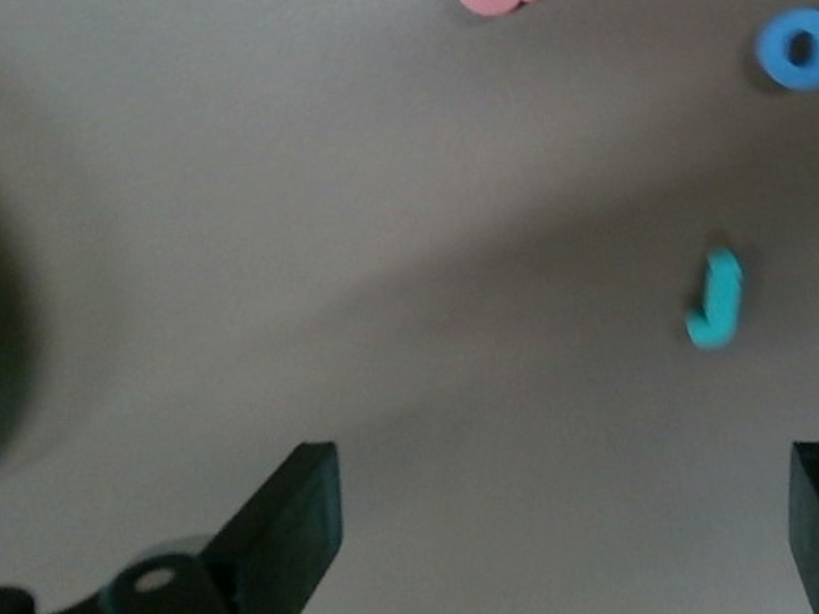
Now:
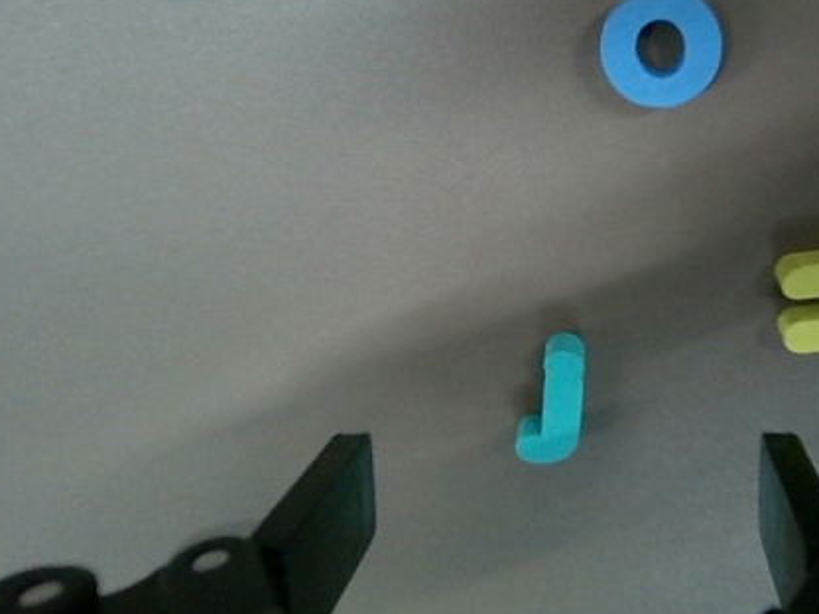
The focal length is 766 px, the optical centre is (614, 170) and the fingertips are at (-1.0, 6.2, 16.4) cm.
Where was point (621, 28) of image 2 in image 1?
[774, 37]
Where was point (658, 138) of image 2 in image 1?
[800, 111]
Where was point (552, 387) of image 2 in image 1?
[716, 284]
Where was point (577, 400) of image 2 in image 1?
[733, 294]
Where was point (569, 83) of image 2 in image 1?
[739, 75]
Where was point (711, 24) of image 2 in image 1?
out of view
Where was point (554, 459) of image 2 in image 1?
[714, 338]
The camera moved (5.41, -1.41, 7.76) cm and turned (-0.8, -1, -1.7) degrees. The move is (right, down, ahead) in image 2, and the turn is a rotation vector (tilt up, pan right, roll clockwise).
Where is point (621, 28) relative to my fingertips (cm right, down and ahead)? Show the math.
Same point in image 1: (774, 37)
Lens distortion: small
With the camera's turn undone = (774, 37) rotated by (0.8, 1, 1.7) degrees = (792, 30)
Shift in x = 792 - 621 = 171 px
Pixels from centre = 792 - 614 = 178 px
Depth = (focal length × move right - pixels from centre × move ahead) / shift = (766 × 5.41 - 178 × 7.76) / 171 = (4144.06 - 1381.28) / 171 = 2762.78 / 171 = 16.2 cm
Right of the camera = (x - centre x) × depth / focal length = (621 - 614) × 16.2 / 766 = 0.1 cm
Down from the camera = (y - centre y) × depth / focal length = (28 - 170) × 16.2 / 766 = -3.0 cm
Offset = (right, down, depth) - fingertips = (0.1, -3.0, 16.2) - (-1.0, 6.2, 16.4) = (1.1, -9.2, -0.2) cm
If I closed now, would that point be between the fingertips? no
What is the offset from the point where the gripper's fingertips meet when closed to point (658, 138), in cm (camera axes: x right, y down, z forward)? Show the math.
Same point in image 1: (800, 111)
Lens distortion: small
With the camera's turn undone = (800, 111) rotated by (0.8, 1, 1.7) degrees = (816, 106)
Shift in x = 816 - 658 = 158 px
Pixels from centre = 816 - 614 = 202 px
Depth = (focal length × move right - pixels from centre × move ahead) / shift = (766 × 5.41 - 202 × 7.76) / 158 = (4144.06 - 1567.52) / 158 = 2576.54 / 158 = 16.3 cm
Right of the camera = (x - centre x) × depth / focal length = (658 - 614) × 16.3 / 766 = 0.9 cm
Down from the camera = (y - centre y) × depth / focal length = (138 - 170) × 16.3 / 766 = -0.7 cm
Offset = (right, down, depth) - fingertips = (0.9, -0.7, 16.3) - (-1.0, 6.2, 16.4) = (1.9, -6.9, -0.1) cm
If I closed now, would that point be between the fingertips? no
